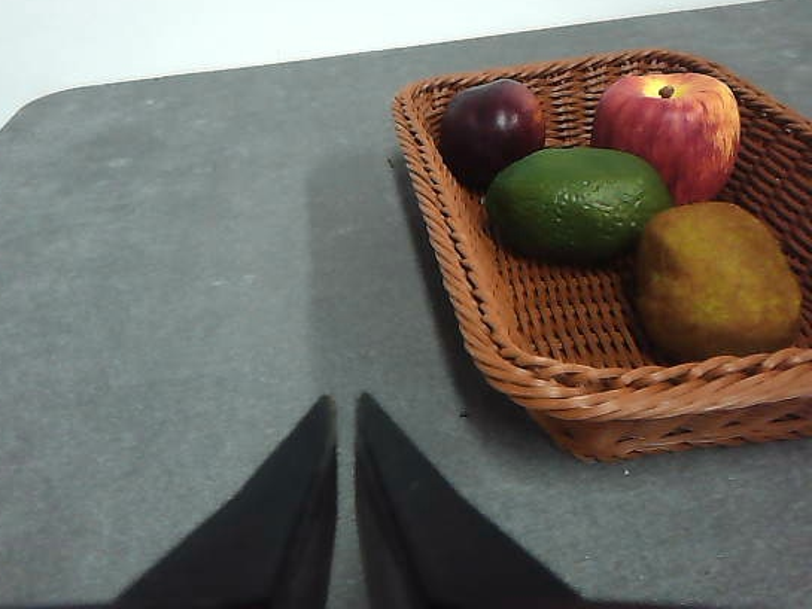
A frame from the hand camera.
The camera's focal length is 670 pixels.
Suppose a robot must pull the red-and-yellow apple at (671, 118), not push it, so it lines up with the image centre. Which side of the red-and-yellow apple should the gripper hold, left or right?
1) right
2) left
Answer: 2) left
In a 1x2 grid whose cells are indexed by decreasing x, which cell contains the basket at (552, 332), column 1 or column 0?
1) column 1
2) column 0
Answer: 2) column 0
If this photo were mirrored left to right, would the red-and-yellow apple end up on the left half?
1) yes
2) no
Answer: 1) yes
